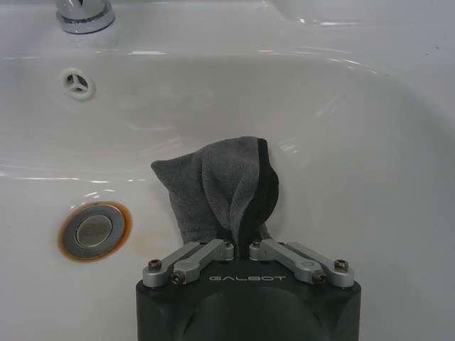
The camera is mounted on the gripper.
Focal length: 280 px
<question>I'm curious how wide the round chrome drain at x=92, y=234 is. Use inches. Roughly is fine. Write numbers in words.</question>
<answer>Two inches</answer>
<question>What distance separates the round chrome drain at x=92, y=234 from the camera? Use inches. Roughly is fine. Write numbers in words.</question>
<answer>Ten inches</answer>
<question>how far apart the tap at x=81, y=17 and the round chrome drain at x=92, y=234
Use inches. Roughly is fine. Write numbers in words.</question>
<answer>Eight inches</answer>
